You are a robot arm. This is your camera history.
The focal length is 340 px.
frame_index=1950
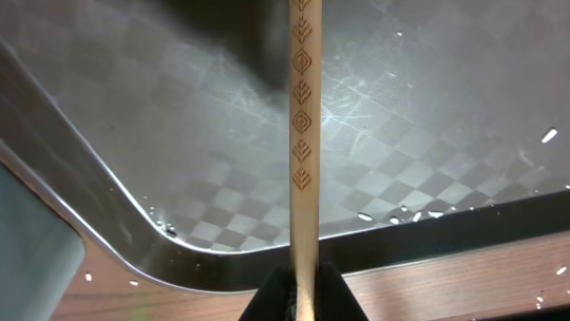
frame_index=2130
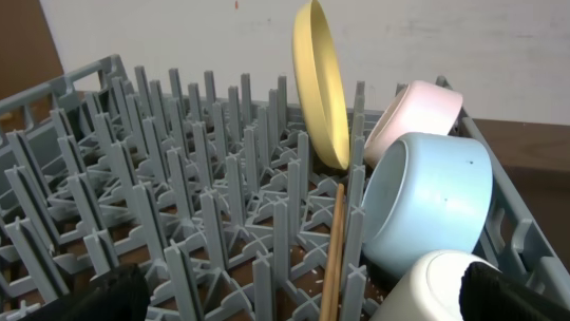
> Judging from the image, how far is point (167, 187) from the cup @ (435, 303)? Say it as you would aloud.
Thirty-one centimetres
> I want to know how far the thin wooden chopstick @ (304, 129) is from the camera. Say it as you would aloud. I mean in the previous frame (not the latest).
Eight centimetres
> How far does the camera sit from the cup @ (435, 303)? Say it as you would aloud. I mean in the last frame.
Fifteen centimetres
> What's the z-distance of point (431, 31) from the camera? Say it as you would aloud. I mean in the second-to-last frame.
Ten centimetres
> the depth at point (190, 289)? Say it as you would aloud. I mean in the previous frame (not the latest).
Seventeen centimetres
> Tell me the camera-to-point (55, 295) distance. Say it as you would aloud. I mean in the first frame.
Fifteen centimetres
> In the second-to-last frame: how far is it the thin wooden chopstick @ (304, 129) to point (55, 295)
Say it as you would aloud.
Fourteen centimetres
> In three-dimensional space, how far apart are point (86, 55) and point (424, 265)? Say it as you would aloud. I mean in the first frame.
Nineteen centimetres
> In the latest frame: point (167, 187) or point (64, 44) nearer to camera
Point (167, 187)
